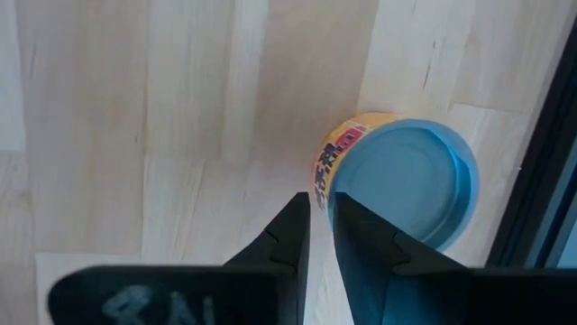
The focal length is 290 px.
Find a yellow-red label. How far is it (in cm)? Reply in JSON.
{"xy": [353, 130], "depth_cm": 12.5}
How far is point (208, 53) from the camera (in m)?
0.123
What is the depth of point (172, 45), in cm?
12.1
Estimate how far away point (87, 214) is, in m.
0.134
